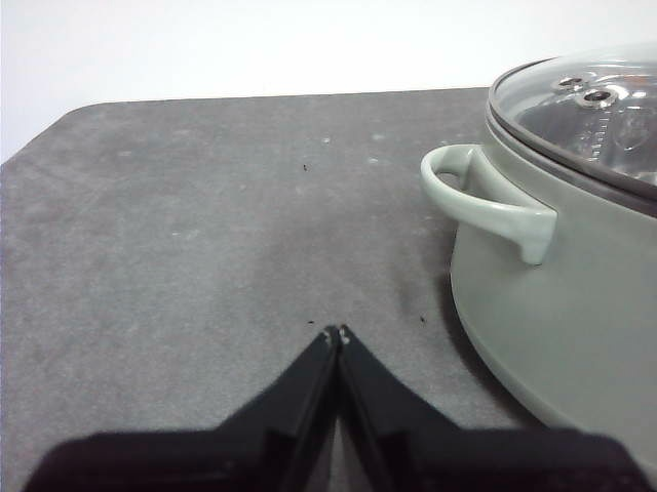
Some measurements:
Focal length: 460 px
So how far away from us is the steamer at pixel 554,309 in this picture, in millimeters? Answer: 189 mm
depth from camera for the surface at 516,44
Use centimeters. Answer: 74.8 cm
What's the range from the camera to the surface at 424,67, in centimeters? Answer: 75.0 cm
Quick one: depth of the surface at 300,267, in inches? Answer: 14.1 in
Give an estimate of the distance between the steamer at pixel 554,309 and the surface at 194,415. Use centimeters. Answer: 18.6 cm
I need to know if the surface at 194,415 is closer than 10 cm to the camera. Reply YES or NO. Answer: NO
